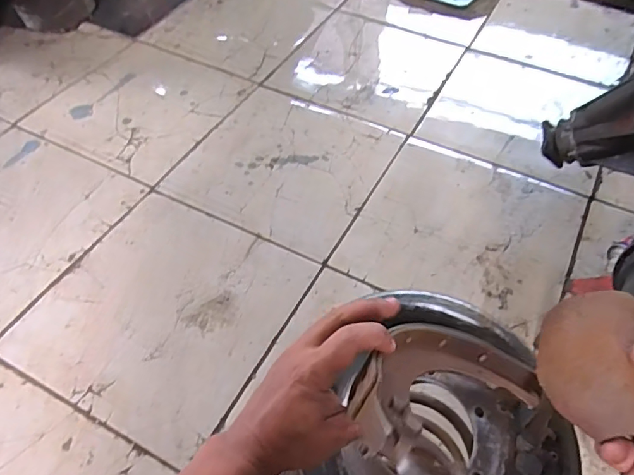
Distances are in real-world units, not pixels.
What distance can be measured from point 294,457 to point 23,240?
842 millimetres

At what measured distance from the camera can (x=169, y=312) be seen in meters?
0.85

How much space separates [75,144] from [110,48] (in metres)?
0.36

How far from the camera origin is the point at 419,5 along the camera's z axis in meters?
1.43

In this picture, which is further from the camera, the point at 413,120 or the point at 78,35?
the point at 78,35

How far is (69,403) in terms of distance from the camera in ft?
2.50

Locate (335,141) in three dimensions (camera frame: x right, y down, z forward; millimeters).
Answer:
(42, -216, 1104)

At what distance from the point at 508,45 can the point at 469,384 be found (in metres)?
1.14

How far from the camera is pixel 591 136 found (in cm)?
78.6

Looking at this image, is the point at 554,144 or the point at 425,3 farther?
the point at 425,3

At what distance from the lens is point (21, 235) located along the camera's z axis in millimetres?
966

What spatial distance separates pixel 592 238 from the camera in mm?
931

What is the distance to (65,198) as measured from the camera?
1.01 metres

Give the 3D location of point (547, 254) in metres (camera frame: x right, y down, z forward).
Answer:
(0.434, 0.031, 0.910)

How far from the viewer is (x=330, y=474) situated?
42.4 cm

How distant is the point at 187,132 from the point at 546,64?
3.049ft

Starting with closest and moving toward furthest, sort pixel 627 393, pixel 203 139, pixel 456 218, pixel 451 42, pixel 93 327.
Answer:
1. pixel 627 393
2. pixel 93 327
3. pixel 456 218
4. pixel 203 139
5. pixel 451 42

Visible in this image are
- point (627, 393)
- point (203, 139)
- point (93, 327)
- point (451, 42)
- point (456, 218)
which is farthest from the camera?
point (451, 42)

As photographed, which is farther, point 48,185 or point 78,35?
point 78,35

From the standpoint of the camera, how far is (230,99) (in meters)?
1.20

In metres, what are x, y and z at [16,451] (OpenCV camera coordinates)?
(-0.426, 0.304, 0.720)

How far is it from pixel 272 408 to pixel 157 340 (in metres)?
0.54

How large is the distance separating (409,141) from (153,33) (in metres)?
0.79
